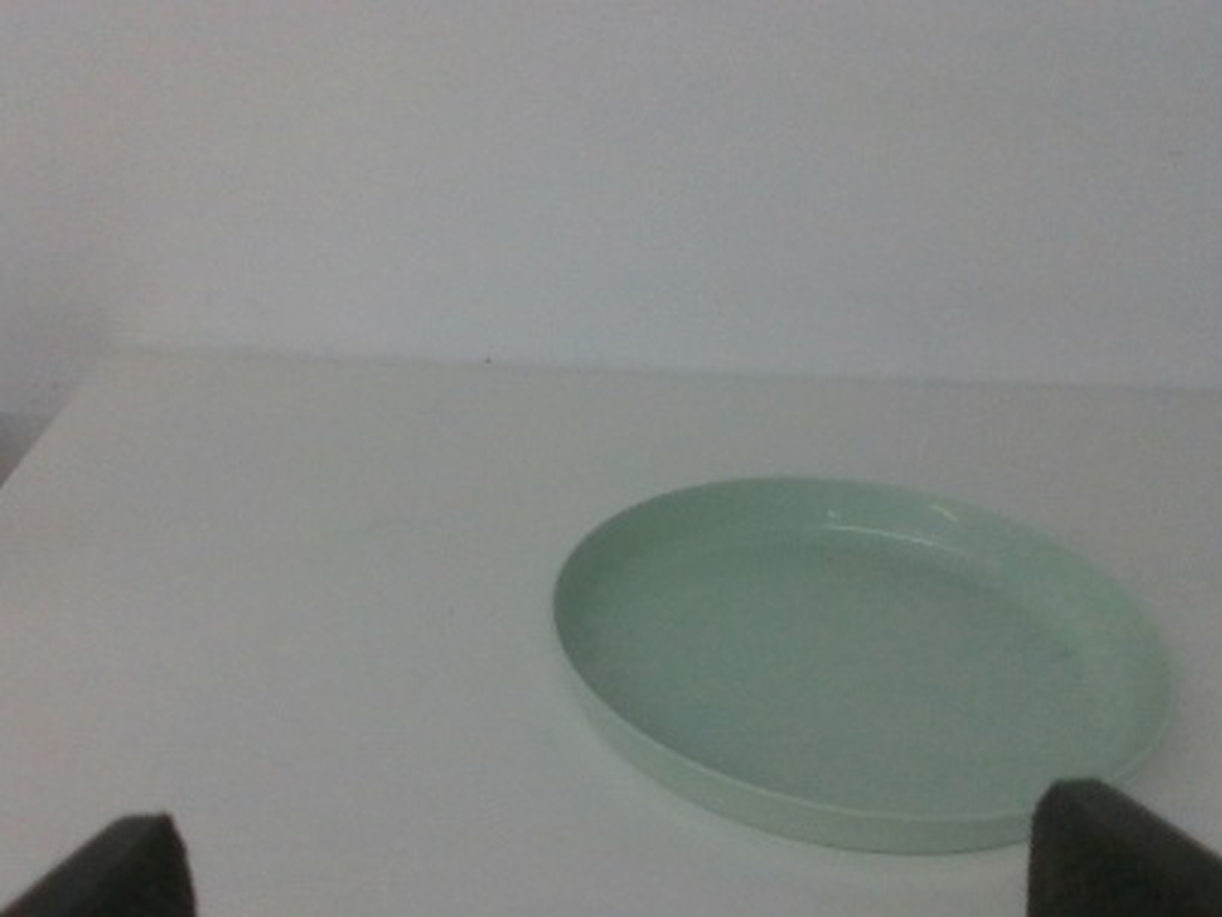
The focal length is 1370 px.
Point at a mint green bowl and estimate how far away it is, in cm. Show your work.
Pixel: (860, 661)
Opposite edges: (554, 614), (1165, 716)
Size in the image = √((1165 − 554)² + (716 − 614)²) = 619 px
Physical size ≈ 18.1 cm
Depth = focal length × physical size ÷ size in the image = 1370 × 18.1 ÷ 619 = 40.1 cm
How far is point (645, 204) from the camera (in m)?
0.590
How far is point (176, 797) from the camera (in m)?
0.361
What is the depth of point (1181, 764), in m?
0.388
